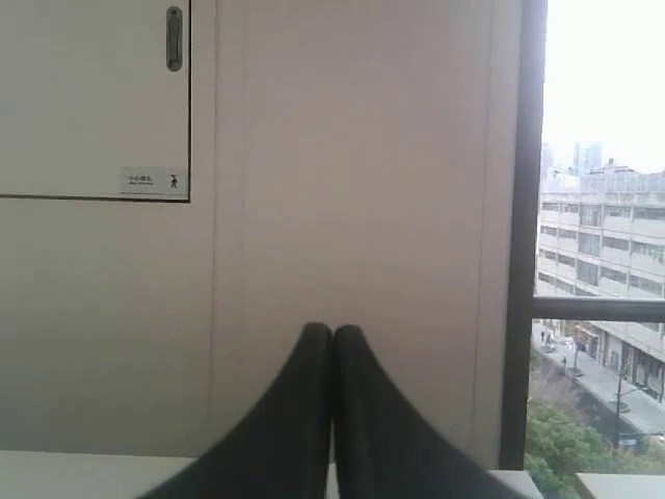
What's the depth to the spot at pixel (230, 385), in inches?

44.0 inches or so.

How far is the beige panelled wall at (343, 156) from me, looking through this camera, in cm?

It's 109.6 centimeters away.

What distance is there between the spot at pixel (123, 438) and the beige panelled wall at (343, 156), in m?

Just about 0.773 meters.

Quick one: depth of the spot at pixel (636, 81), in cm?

It's 114.8 centimeters away.

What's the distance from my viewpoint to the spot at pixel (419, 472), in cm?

About 6.4 centimeters.

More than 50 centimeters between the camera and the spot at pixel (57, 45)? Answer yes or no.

yes

